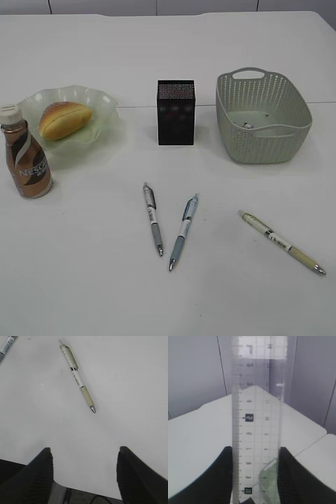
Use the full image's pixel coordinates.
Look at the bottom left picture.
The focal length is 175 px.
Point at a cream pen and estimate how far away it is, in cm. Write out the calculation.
Location: (77, 375)
Edges: (62, 343), (95, 412)
Span in pixels = √((95 - 62)² + (412 - 343)²) = 76 px
Actual span ≈ 14.0 cm
Depth = focal length × actual span / span in pixels = 175 × 14.0 / 76 = 32.2 cm
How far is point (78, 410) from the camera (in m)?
0.340
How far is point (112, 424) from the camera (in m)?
0.342
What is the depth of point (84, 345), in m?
0.333
